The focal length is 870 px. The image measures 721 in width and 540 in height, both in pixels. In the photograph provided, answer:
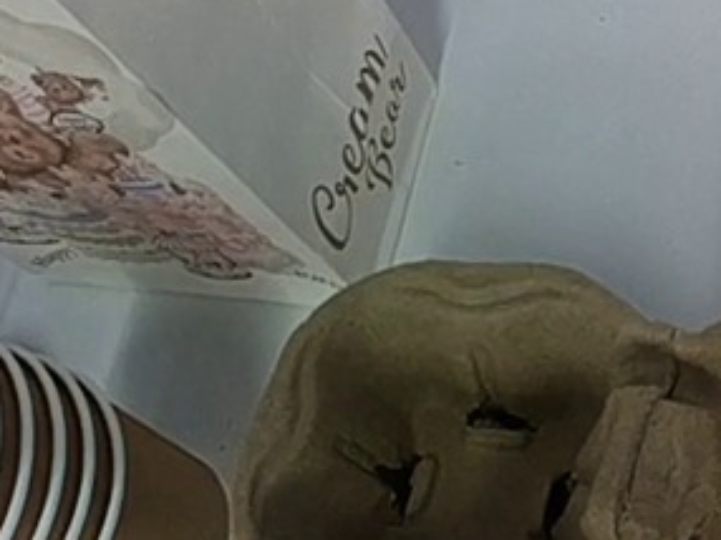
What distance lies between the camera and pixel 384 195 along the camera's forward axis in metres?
0.349

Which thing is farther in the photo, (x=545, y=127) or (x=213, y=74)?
(x=545, y=127)

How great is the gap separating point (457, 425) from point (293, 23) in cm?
14.3

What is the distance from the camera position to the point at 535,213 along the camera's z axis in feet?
1.107

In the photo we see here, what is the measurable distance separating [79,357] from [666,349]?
1.012ft

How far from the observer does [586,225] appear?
1.063ft

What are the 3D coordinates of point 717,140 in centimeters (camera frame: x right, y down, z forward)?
(13.7, -5.2, 31.4)

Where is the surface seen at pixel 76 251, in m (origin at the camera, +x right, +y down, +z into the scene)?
(-0.133, -0.010, 0.392)

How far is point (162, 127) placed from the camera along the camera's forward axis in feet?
0.809

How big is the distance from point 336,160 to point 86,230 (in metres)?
0.118

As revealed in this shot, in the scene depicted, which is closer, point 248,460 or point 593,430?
point 593,430

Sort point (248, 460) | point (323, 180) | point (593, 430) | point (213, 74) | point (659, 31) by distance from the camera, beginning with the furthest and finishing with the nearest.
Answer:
point (659, 31)
point (323, 180)
point (213, 74)
point (248, 460)
point (593, 430)

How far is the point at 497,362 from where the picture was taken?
9.04 inches

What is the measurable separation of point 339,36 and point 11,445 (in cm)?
18.1

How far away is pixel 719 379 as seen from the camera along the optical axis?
7.49 inches

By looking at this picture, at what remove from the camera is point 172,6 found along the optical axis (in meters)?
0.235

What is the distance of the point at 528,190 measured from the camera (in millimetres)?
343

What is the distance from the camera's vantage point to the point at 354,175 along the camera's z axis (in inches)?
12.88

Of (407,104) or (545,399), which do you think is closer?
(545,399)

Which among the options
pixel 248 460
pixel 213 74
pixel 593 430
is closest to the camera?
pixel 593 430

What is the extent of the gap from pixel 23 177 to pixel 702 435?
25.0cm

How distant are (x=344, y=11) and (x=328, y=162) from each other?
0.057m

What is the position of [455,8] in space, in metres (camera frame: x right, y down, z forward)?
(0.045, -0.126, 0.404)
